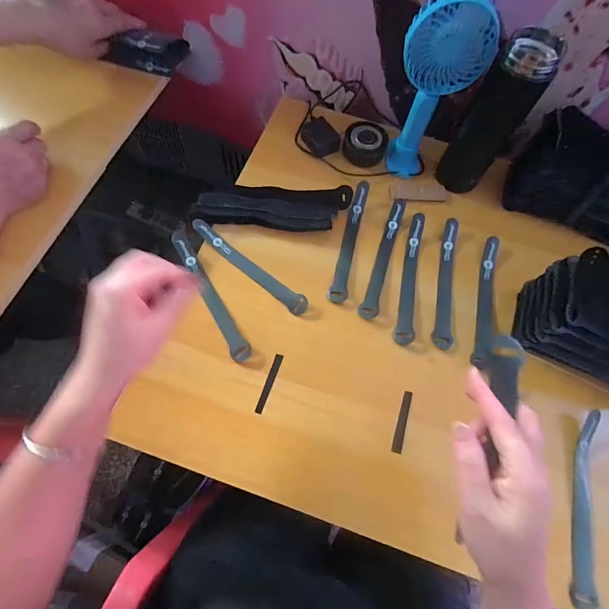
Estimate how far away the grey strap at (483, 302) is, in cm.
44.3
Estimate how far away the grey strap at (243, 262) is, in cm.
46.0
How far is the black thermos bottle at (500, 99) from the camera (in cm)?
45.7
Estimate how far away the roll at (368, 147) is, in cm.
55.3
